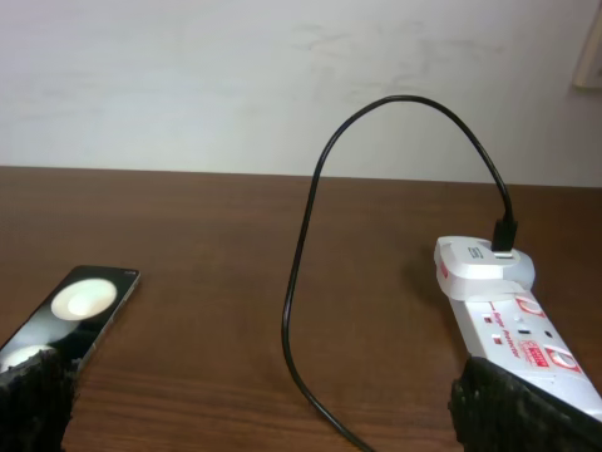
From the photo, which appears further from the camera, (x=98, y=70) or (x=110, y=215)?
(x=98, y=70)

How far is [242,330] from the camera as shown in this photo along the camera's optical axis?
344 mm

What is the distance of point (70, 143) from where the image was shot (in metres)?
0.617

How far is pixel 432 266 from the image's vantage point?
1.452ft

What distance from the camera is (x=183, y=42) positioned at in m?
0.545

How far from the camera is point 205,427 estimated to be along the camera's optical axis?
26.5 centimetres

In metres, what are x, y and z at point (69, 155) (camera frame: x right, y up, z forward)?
(-0.374, 0.115, 0.627)

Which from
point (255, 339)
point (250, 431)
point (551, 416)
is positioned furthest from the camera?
point (255, 339)

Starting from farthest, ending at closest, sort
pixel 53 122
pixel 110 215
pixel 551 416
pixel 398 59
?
pixel 53 122 > pixel 398 59 > pixel 110 215 > pixel 551 416

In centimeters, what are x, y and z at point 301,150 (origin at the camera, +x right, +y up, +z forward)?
(0.0, 11.5, 62.1)

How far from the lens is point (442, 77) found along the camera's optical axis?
56.8cm

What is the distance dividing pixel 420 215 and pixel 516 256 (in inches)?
7.74

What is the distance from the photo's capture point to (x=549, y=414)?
7.0 centimetres

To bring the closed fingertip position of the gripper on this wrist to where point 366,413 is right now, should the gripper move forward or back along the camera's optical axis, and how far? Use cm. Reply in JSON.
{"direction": "forward", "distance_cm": 18.9}

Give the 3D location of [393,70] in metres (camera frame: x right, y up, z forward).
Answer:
(0.124, 0.211, 0.565)

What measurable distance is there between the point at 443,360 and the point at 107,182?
51.6 centimetres

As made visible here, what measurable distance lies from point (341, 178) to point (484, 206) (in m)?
0.203

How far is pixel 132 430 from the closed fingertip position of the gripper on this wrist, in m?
0.218

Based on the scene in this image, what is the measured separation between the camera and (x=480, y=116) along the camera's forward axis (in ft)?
1.949

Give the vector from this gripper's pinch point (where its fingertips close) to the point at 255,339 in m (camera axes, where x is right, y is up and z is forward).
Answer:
(-0.030, -0.060, 0.242)

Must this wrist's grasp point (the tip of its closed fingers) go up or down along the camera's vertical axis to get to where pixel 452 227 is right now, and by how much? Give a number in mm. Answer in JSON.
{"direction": "up", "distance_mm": 32}

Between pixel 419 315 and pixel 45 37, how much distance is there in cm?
60.4

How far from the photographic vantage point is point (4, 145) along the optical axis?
24.37 inches

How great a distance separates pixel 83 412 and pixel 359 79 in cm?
50.4

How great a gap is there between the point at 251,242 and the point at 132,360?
0.639 ft

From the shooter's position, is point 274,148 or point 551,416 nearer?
point 551,416

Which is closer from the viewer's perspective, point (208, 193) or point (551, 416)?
point (551, 416)
